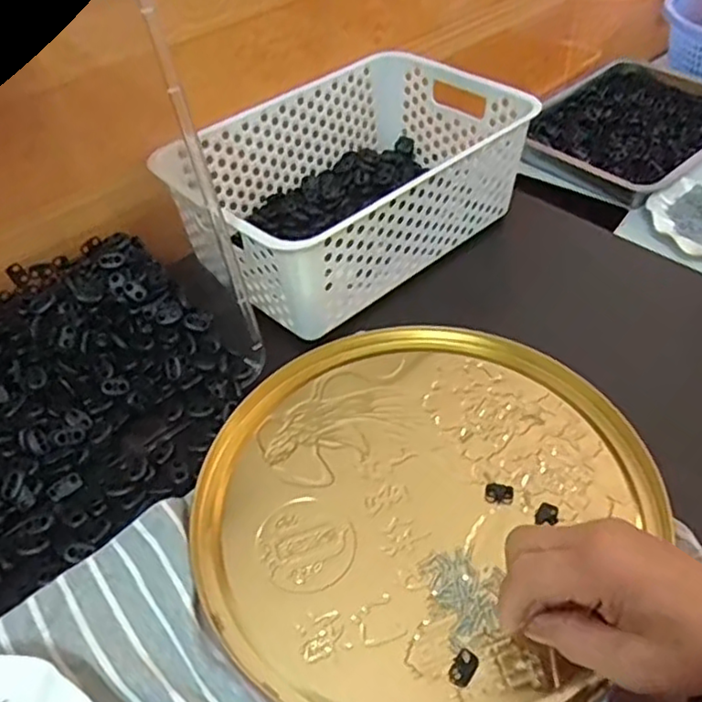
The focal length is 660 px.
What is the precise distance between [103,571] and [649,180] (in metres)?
0.773

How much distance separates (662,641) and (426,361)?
0.274 m

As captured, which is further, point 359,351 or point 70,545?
point 359,351

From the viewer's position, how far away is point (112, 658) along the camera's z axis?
1.231 ft

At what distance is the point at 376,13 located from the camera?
669 millimetres

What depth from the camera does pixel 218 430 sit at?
490mm

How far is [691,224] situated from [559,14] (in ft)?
1.476

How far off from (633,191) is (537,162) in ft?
0.458

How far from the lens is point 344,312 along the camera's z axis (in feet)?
1.831

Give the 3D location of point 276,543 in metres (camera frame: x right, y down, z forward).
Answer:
(-0.048, 0.123, 0.425)

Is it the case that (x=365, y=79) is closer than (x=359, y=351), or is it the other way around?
(x=359, y=351)

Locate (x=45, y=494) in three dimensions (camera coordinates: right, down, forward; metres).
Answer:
(-0.207, 0.097, 0.450)

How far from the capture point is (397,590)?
1.308ft

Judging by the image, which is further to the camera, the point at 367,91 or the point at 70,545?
the point at 367,91

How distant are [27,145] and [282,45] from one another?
0.809 ft

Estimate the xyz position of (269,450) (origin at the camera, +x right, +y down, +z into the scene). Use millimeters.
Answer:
(-59, 71, 478)

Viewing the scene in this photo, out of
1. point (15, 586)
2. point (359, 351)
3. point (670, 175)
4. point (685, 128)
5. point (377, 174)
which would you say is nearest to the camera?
point (15, 586)

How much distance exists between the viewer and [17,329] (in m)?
0.507

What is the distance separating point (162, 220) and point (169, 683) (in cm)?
38.4

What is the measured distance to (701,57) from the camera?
100.0 centimetres

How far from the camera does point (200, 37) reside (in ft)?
1.868

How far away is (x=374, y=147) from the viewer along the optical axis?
752 mm

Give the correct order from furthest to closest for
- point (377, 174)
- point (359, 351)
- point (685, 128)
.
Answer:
1. point (685, 128)
2. point (377, 174)
3. point (359, 351)
